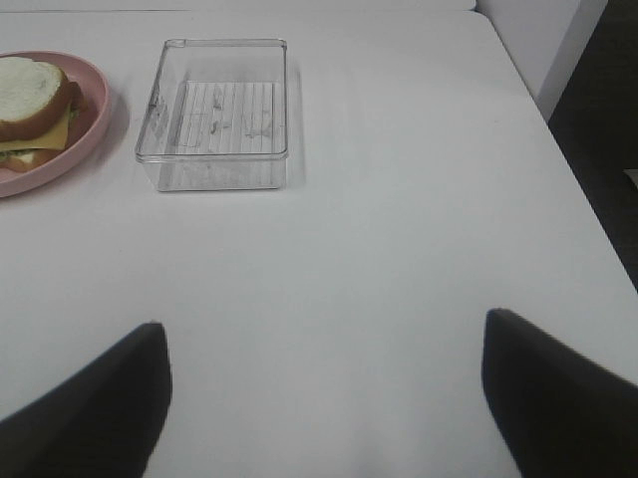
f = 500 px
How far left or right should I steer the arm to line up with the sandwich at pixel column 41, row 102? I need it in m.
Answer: left 0.248 m
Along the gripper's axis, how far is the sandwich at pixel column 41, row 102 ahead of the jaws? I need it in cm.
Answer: 37.6 cm
